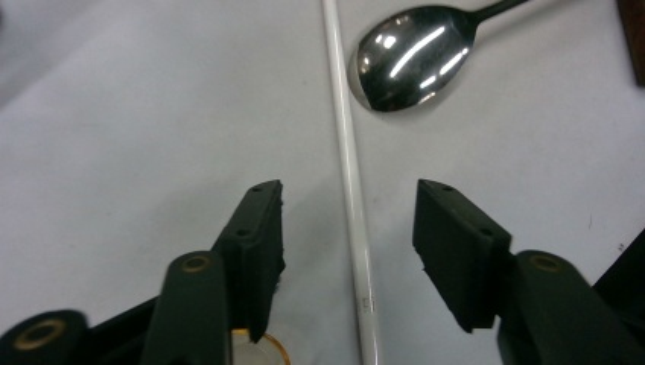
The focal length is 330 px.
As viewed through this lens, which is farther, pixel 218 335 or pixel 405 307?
pixel 405 307

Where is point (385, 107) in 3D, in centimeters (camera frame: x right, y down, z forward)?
(2.6, -3.1, 13.5)

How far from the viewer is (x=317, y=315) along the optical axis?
0.13 meters

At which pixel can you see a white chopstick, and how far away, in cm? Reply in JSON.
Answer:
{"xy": [350, 189], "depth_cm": 13.3}

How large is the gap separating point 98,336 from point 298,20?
0.13 m

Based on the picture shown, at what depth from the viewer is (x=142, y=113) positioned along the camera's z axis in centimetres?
13.1

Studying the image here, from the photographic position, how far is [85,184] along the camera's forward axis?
4.99 inches

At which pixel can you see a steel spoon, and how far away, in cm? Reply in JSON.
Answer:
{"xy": [396, 57], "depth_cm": 13.0}

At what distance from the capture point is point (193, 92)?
133 millimetres

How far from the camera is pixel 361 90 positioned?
13.6 centimetres

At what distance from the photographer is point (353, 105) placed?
0.14 meters

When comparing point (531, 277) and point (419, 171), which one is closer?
point (531, 277)

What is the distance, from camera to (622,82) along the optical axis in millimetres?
146

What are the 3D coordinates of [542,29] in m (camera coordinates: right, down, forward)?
(0.099, -0.069, 0.147)

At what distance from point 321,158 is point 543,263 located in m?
0.09

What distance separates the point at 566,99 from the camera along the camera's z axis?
0.472 feet

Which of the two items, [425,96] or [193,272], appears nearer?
[193,272]

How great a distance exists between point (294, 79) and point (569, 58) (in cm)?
12.3

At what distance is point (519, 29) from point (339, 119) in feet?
0.30
